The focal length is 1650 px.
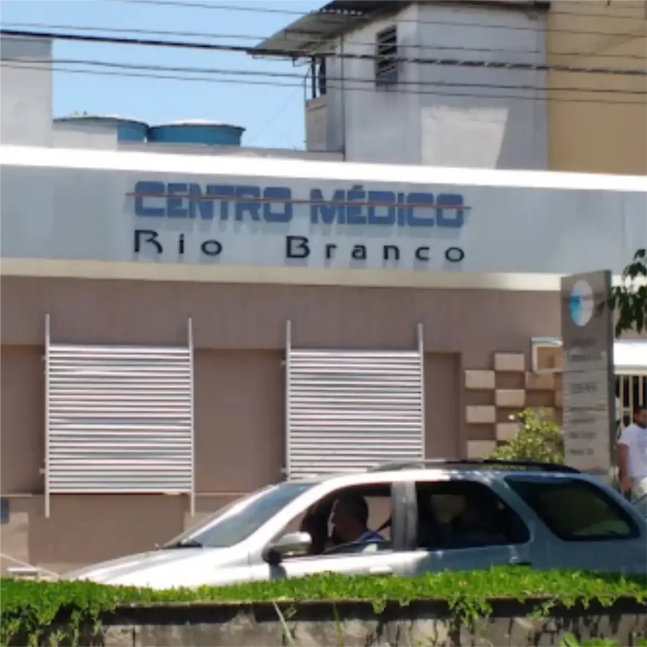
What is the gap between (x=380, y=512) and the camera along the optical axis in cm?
1071

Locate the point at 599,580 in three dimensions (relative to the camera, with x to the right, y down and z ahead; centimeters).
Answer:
(141, 131, 842)

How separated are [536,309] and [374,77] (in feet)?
53.1

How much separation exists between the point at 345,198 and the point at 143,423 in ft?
11.2

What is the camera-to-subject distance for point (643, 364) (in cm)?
1964

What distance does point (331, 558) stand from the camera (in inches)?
412

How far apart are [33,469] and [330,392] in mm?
3439

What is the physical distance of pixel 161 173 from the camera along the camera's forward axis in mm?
18172

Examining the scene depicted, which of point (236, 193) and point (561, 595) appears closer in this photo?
point (561, 595)

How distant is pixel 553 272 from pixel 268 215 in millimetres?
3504

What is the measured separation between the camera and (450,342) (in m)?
19.5

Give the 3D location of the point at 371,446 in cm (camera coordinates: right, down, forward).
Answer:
(55, 141, 1894)

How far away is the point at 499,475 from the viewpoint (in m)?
11.2

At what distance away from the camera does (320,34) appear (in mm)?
36406

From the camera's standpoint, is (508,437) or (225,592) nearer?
(225,592)

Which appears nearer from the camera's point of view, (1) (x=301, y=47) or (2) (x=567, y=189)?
(2) (x=567, y=189)

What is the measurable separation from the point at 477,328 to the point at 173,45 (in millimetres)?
5027

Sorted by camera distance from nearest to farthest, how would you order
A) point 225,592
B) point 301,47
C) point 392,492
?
point 225,592, point 392,492, point 301,47

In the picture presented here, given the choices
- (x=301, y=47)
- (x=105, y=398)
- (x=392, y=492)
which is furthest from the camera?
(x=301, y=47)

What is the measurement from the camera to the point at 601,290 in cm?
1725

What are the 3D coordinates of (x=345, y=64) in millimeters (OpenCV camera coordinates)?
(495, -5712, 36469)

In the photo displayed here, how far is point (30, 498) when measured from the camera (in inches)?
702

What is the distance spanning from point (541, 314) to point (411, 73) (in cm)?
1509
